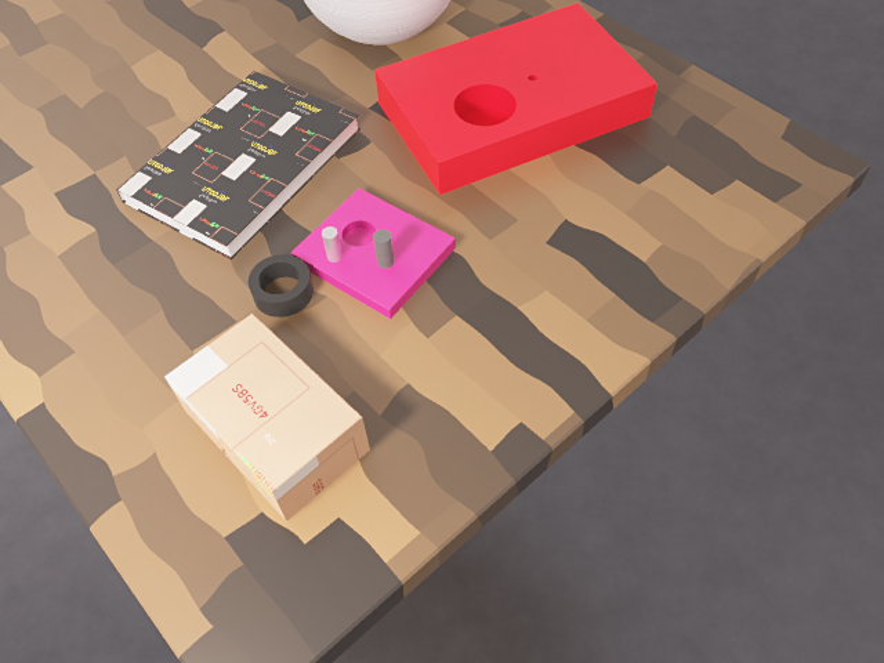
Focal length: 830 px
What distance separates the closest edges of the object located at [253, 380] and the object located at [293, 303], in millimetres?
31 mm
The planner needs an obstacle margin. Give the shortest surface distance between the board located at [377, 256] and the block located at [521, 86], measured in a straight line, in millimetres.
41 mm
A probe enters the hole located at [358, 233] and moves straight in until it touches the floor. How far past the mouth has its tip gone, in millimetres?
9 mm
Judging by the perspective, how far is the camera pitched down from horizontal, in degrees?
55 deg
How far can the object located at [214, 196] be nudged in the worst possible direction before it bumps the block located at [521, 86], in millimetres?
29 mm
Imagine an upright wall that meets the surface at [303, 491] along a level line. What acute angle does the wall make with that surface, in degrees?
0 deg
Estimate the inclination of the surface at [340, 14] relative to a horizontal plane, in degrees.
80 deg
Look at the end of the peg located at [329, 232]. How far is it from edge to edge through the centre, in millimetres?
12 mm
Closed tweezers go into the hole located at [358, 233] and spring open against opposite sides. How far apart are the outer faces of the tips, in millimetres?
28 mm
